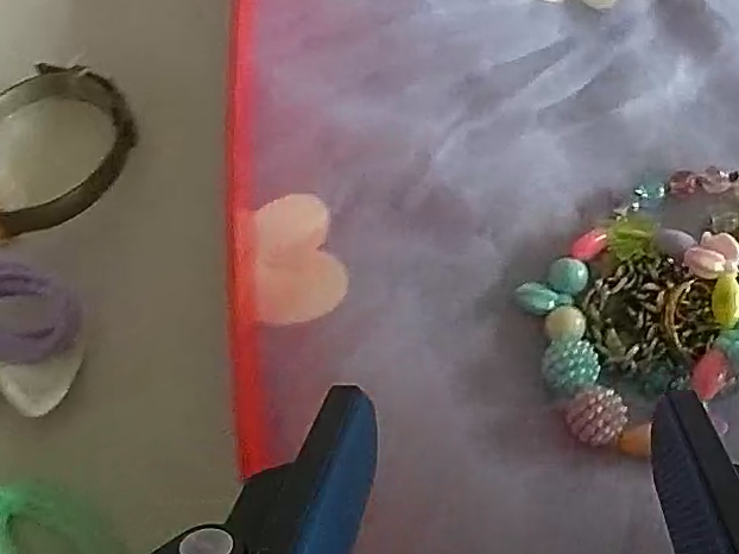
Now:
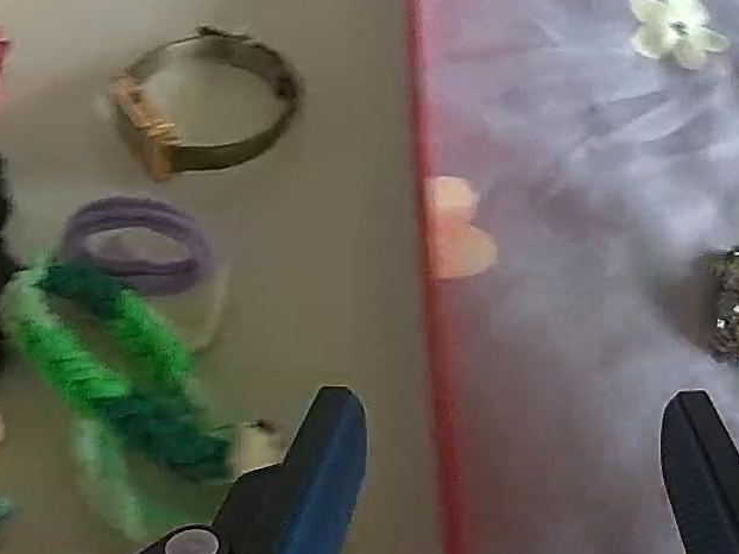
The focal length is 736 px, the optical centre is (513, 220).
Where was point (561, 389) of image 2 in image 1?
[427, 451]
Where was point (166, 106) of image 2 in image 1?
[3, 163]
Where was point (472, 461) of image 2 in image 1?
hidden
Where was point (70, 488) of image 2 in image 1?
out of view
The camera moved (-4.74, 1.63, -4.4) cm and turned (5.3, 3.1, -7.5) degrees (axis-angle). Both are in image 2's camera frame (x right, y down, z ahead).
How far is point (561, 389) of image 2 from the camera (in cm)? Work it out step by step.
Match in image 1: (427, 451)
Lens distortion: too large to triangulate
Depth by eye ≈ 19.3 cm
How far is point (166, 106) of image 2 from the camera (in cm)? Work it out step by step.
Match in image 1: (3, 163)
Lens distortion: too large to triangulate
Depth by eye ≈ 22.6 cm
